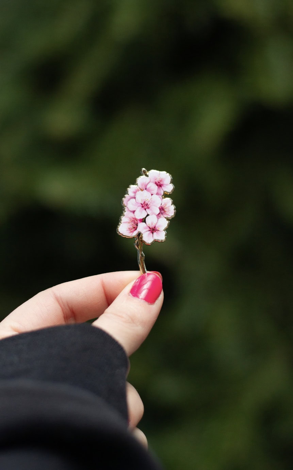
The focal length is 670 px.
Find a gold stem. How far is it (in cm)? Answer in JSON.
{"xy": [140, 253], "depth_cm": 22.4}
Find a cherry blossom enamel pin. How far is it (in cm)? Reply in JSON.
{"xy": [147, 210], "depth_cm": 21.6}
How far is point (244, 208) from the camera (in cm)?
27.5
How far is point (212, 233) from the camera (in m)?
0.27
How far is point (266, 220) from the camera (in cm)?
27.6
